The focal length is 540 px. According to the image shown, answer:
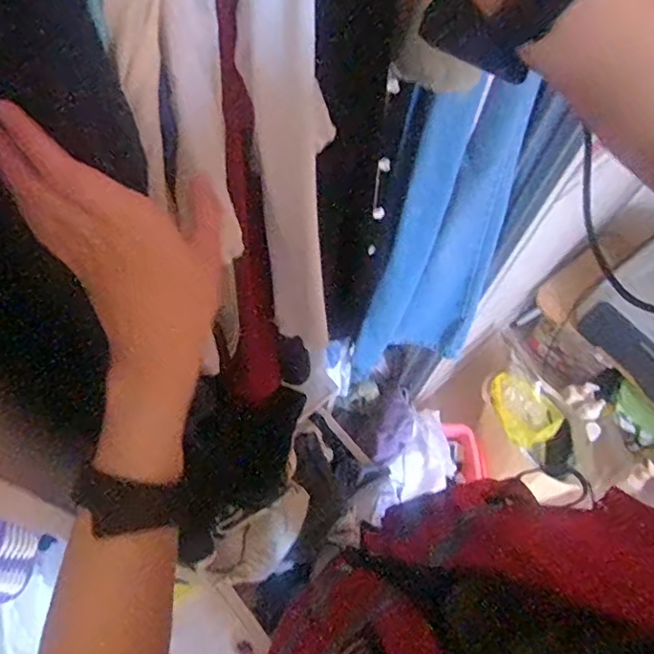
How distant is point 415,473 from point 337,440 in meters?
0.29

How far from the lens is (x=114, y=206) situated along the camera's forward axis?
28.8cm

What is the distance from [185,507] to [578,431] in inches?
39.54

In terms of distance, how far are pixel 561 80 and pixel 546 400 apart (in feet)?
3.82

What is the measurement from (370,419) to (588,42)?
114.3 centimetres

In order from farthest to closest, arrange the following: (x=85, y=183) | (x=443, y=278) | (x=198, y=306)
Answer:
1. (x=443, y=278)
2. (x=198, y=306)
3. (x=85, y=183)

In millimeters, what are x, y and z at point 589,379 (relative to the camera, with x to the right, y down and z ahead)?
(755, 150, 1561)

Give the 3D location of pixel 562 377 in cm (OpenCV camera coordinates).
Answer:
(70.6, 15.0, 162.6)

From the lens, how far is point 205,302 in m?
0.32

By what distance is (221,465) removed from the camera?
96.1 centimetres

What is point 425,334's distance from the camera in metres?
1.06

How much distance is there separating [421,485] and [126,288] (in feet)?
3.66

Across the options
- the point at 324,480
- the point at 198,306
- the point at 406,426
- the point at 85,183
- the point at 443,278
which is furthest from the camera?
the point at 406,426

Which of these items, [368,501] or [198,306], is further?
[368,501]

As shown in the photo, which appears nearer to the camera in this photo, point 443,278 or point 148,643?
point 148,643

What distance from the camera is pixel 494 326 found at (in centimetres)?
147.2

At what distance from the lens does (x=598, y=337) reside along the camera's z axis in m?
1.38

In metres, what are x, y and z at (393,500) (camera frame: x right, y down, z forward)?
(0.126, 0.330, 1.033)

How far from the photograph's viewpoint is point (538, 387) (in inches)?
54.60

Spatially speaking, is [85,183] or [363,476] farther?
[363,476]

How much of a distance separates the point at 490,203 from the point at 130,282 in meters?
0.59

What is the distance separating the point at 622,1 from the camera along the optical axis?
26.0cm

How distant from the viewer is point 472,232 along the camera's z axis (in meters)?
0.82
